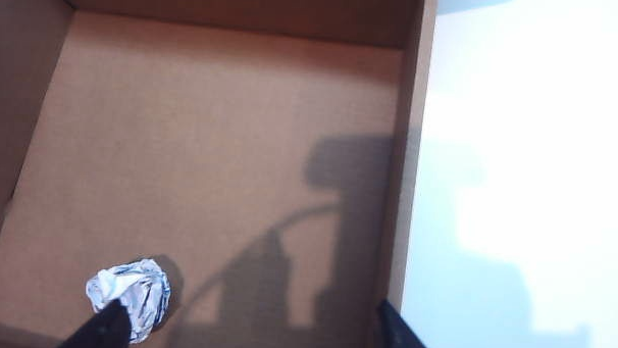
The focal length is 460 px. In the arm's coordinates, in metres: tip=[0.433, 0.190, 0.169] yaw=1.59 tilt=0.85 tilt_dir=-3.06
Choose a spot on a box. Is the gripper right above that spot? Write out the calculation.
Box: at (197, 67)
Spot straight below the gripper: (299, 297)
Gap right in the picture ≈ -0.058 m
Gap up in the picture ≈ 0.117 m
Picture right, in the arm's axes = (cos(yaw), sin(yaw)) = (cos(1.59), sin(1.59)) = (-0.019, 1.000)
Picture up, in the arm's axes = (-sin(yaw), cos(yaw)) = (-1.000, -0.019)
Move = gap right × picture right + gap up × picture up = -0.058 × (-0.019, 1.000) + 0.117 × (-1.000, -0.019) = (-0.116, -0.060) m
Goal = tip + move = (0.433, 0.190) + (-0.116, -0.060) = (0.317, 0.130) m
Distance to move = √((-0.116)² + (-0.060)²) = 0.131 m
Lined up (within 0.02 m)? 0.131 ≥ 0.02, so no
